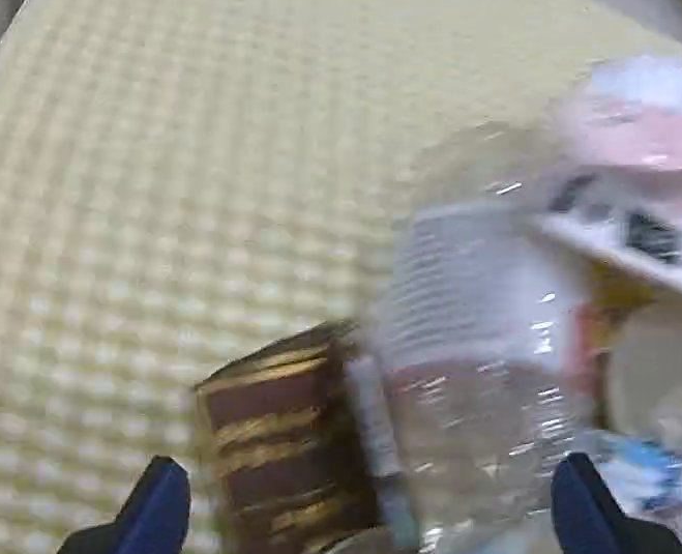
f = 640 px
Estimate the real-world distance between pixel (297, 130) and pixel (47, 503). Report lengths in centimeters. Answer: 15.7 cm
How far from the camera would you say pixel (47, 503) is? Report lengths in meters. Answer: 0.152 m
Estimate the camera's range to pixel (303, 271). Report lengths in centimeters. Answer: 21.0 cm
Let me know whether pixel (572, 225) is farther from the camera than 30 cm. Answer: No
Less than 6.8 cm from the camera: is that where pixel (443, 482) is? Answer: No
